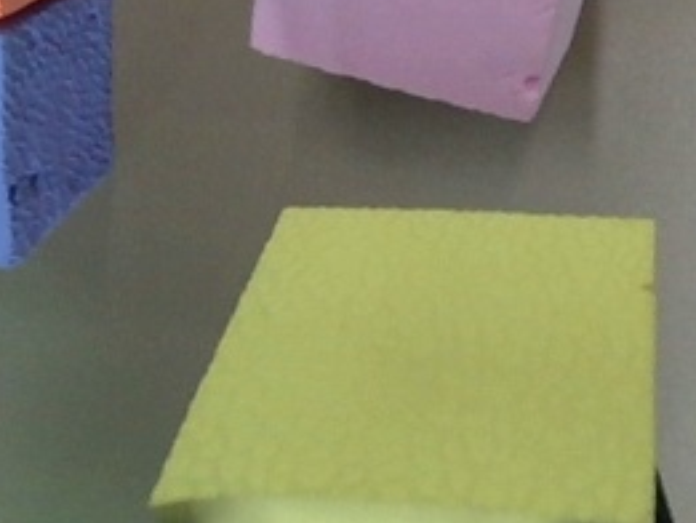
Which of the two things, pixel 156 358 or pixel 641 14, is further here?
pixel 156 358

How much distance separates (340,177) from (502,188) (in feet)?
0.149

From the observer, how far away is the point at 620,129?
0.251m

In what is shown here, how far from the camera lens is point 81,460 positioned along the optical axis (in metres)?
0.371

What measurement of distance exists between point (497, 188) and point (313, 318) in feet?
0.451

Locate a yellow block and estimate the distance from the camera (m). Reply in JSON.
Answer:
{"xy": [422, 438], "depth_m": 0.125}

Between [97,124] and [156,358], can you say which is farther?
[156,358]

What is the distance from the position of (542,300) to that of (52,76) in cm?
15.9

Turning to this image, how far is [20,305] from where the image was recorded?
1.134ft

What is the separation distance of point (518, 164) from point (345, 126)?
4.8 centimetres

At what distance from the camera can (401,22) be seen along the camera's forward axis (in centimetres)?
19.8

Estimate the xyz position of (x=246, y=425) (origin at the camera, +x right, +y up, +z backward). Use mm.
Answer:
(-12, -19, -130)

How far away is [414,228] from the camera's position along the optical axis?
6.20 inches

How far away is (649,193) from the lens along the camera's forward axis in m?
0.257

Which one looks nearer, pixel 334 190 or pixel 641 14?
pixel 641 14

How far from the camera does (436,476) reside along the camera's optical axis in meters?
0.120

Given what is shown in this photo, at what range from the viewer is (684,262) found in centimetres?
26.3

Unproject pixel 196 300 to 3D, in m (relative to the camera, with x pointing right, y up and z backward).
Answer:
(-0.044, -0.011, -0.322)
